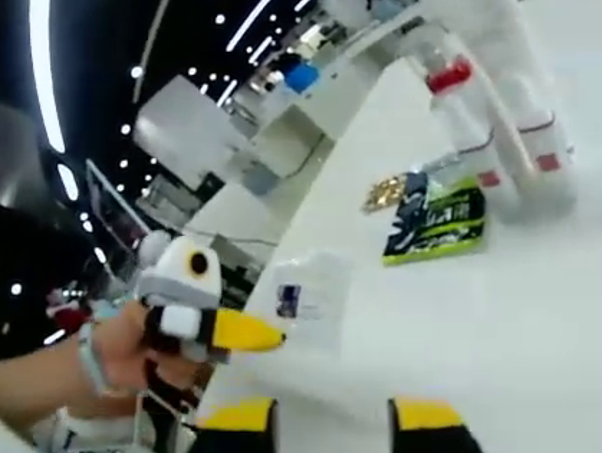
Estimate how far from the lens the packet at pixel <440, 223> is.
A. 16.1 cm
B. 27.6 cm

B.

Estimate how far from the lens the sachet at pixel <384, 191> is.
A. 40.7 cm
B. 26.3 cm

A.

Estimate how far from the lens point <444, 40> is.
A. 77.6 cm
B. 17.1 cm
C. 36.4 cm

B.

Estimate how far from the lens point <326, 107> is.
A. 527.1 cm
B. 1035.0 cm
C. 268.4 cm

C.

